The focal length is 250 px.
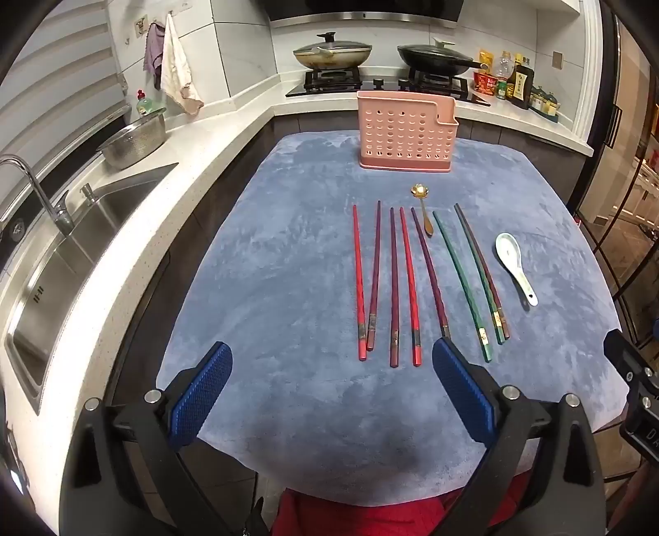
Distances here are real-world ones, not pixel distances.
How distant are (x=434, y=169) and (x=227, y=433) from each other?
0.537 meters

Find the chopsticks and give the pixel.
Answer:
(396,285)

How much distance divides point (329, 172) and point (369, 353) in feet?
1.149

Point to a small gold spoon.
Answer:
[422,206]

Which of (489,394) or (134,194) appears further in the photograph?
(134,194)

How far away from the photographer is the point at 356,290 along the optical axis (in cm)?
29.7

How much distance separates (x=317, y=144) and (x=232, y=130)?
0.232 m

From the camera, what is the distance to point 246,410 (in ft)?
0.722

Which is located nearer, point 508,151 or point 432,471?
point 432,471

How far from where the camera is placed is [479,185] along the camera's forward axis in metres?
0.414

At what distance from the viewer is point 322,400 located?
223 millimetres

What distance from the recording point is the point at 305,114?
0.722m

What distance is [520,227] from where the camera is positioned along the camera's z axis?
0.338 m

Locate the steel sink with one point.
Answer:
(78, 231)

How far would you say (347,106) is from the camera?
68.3 centimetres

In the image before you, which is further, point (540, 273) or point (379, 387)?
point (540, 273)

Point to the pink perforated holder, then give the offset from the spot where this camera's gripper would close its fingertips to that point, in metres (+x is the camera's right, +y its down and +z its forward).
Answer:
(406, 132), offset (0.136, -0.276, 0.262)

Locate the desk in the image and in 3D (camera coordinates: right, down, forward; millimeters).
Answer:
(288,289), at (-50, 26, 307)

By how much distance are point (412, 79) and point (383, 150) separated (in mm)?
798

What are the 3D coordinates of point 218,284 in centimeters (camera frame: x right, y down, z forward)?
(-15.3, 2.3, 32.3)

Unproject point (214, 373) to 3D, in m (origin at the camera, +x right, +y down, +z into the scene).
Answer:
(-0.048, 0.044, 0.091)

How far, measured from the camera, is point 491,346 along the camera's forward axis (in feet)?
0.765
